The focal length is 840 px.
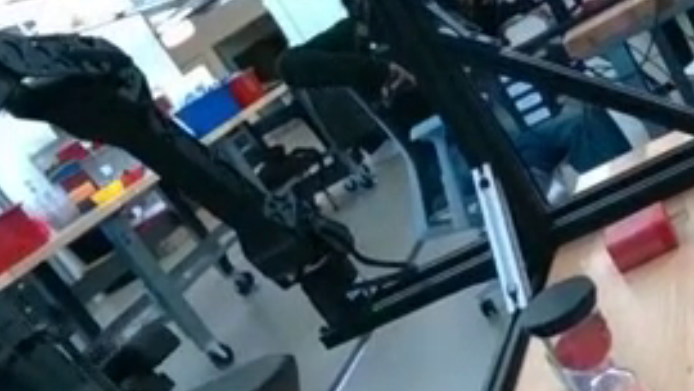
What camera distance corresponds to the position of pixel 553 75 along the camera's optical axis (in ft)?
2.409

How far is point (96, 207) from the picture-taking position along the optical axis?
3.791 m

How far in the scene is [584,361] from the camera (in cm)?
47.3

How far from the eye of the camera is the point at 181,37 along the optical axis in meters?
4.975

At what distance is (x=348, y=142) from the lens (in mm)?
5262

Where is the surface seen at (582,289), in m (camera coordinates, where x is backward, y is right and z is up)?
(-0.467, 0.136, -0.054)

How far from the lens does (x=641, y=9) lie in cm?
177.1

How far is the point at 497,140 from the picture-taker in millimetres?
779

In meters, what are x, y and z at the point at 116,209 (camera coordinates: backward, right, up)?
(-3.863, -0.948, -0.069)

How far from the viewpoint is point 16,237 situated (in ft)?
11.439

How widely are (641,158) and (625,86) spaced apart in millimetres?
136

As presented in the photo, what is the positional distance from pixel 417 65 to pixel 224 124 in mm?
3868

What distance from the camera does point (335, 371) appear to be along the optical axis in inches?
126.63

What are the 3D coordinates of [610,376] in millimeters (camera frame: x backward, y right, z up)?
(-470, 155, -107)
